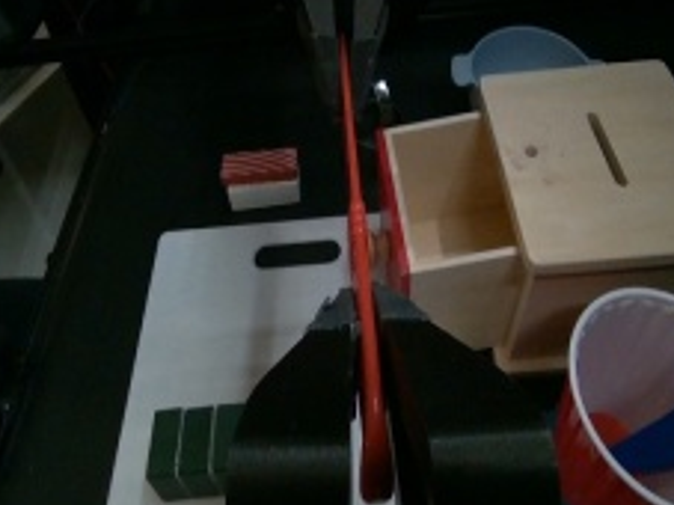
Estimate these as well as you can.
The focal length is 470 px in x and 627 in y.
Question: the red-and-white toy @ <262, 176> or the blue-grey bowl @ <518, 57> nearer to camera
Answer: The red-and-white toy

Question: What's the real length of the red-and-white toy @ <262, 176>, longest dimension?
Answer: 7.0 cm

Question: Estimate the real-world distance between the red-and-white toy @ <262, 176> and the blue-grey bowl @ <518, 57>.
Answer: 30.8 cm

